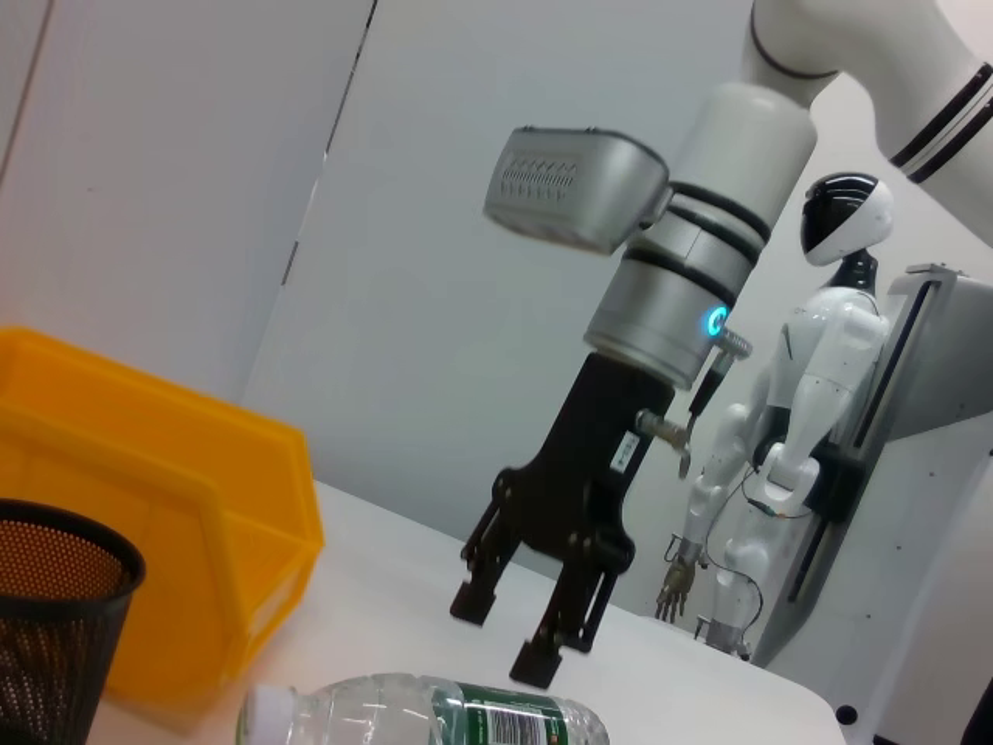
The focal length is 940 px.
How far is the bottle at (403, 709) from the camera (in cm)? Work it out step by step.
Real span ≈ 17.3 cm
Edges: (242, 709), (587, 709)
Apparent span = 587 - 242 = 345 px
Distance = focal length · real span / apparent span = 940 · 17.3 / 345 = 47.1 cm
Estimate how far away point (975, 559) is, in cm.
253.2
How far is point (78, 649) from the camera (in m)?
0.331
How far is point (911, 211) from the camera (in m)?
2.524
